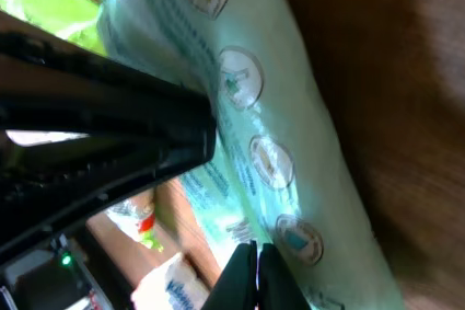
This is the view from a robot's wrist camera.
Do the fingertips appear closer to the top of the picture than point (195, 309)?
yes
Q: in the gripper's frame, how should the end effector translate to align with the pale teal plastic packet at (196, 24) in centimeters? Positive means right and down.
-1.3, -6.0
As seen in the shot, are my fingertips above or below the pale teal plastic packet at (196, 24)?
below
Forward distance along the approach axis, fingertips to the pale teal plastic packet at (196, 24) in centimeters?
0.6
